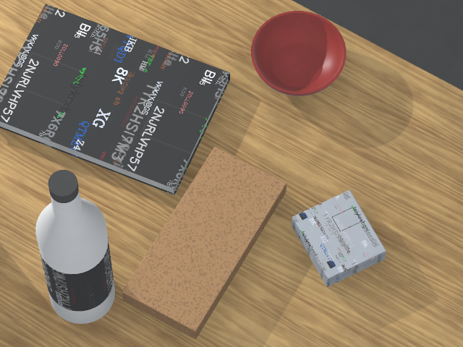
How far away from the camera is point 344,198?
2.20 metres

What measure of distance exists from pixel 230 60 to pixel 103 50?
0.517 ft

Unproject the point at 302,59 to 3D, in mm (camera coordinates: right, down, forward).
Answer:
(88, -141, 2303)

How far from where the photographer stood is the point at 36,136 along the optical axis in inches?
88.48

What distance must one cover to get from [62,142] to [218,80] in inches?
8.08

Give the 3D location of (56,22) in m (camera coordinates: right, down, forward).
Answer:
(-0.217, -0.186, 2.306)

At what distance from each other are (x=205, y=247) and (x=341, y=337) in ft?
0.62

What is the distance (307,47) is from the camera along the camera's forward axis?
2311mm

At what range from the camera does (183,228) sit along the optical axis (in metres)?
2.18

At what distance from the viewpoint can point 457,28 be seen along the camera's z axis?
10.376ft

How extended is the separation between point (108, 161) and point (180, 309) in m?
0.21

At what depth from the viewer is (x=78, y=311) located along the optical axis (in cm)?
212.2

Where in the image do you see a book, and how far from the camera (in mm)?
(110, 98), 2261 mm

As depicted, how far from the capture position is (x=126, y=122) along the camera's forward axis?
2247mm

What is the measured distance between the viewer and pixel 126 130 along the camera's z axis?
2.24 metres
